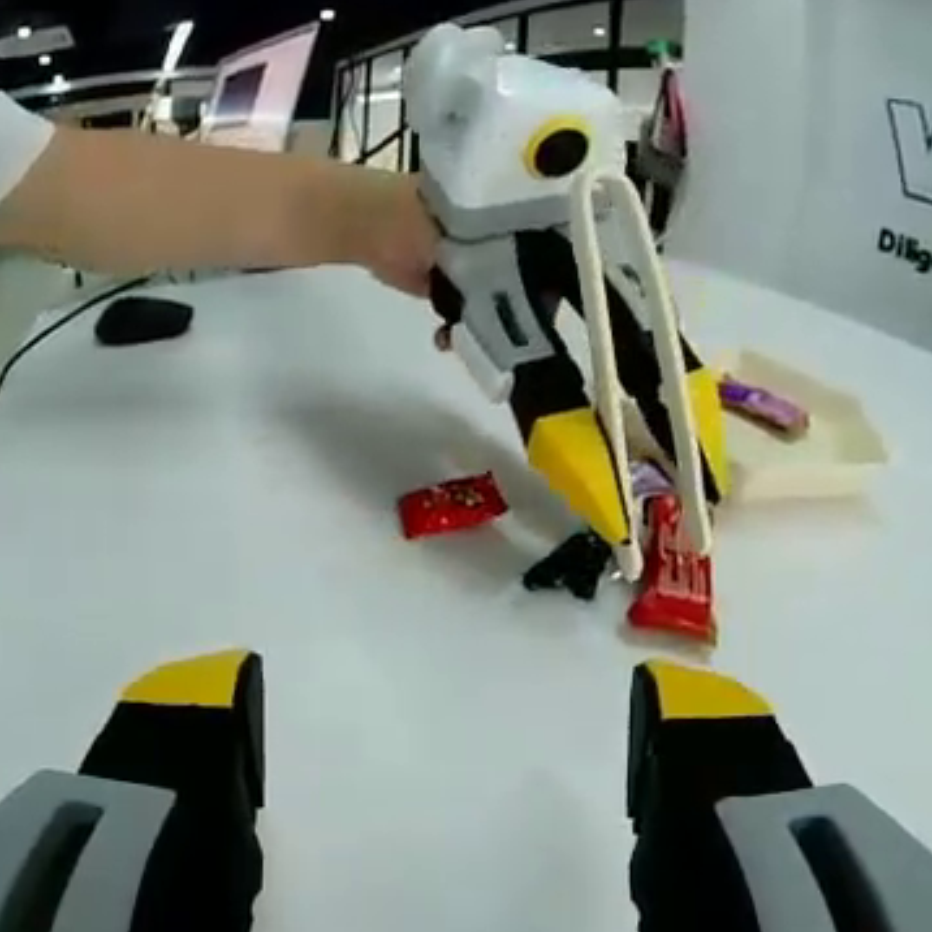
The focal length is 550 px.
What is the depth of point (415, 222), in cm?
23.7
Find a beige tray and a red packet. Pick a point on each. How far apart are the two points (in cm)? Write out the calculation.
Beige tray: pixel (810, 467), depth ≈ 23.4 cm
Red packet: pixel (459, 506), depth ≈ 23.7 cm
Gap in the image plane ≈ 18.0 cm
Depth gap = 23.7 - 23.4 = 0.3 cm
Distance = √(gap in the image plane² + depth gap²) = √(18.0² + 0.3²) = 18.0 cm
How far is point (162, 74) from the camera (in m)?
3.95
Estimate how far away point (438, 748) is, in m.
0.14
